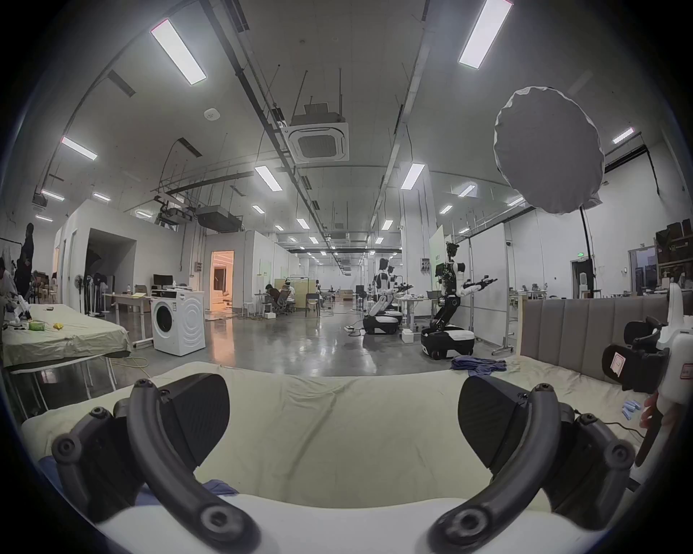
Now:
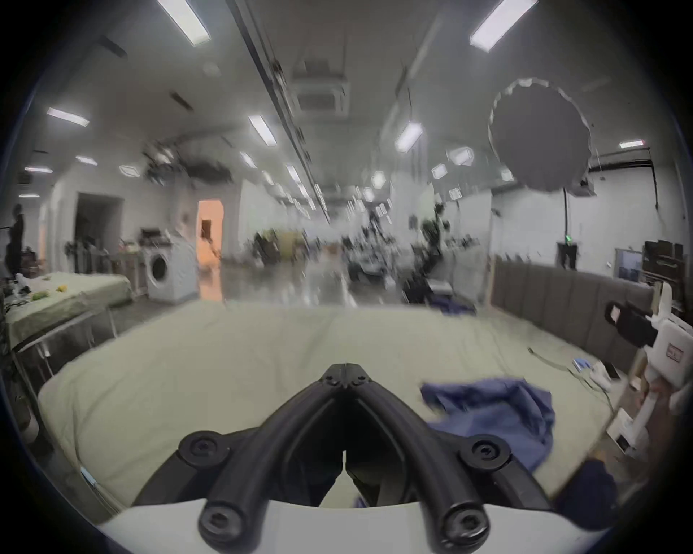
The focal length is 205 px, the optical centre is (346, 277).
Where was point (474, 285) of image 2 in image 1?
[498, 328]
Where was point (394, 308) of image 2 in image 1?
[411, 375]
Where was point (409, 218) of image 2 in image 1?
[422, 261]
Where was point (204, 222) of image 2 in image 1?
[217, 271]
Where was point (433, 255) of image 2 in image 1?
[450, 299]
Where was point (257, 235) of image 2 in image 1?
[269, 285]
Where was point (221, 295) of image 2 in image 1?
[234, 348]
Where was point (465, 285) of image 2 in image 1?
[487, 328]
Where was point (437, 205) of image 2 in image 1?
[449, 244]
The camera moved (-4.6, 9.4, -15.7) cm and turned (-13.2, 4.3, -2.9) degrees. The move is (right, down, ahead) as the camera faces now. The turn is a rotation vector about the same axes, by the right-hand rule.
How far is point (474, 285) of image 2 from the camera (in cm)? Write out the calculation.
In image 1: (498, 328)
Lens distortion: too large to triangulate
Depth ≈ 289.4 cm
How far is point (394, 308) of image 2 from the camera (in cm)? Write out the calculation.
In image 1: (411, 375)
Lens distortion: too large to triangulate
Depth ≈ 117.7 cm
